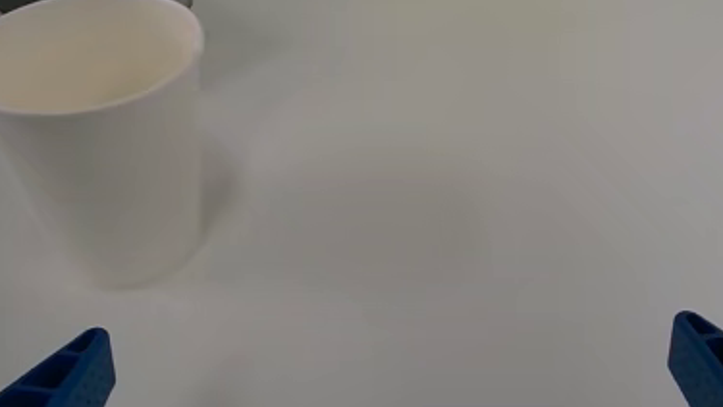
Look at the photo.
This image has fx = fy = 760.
depth of the paper cup at <101, 118>: 8.1 in.
the paper cup at <101, 118> grasp width: 2.5 in.
the paper cup at <101, 118> measured length: 3.8 in.
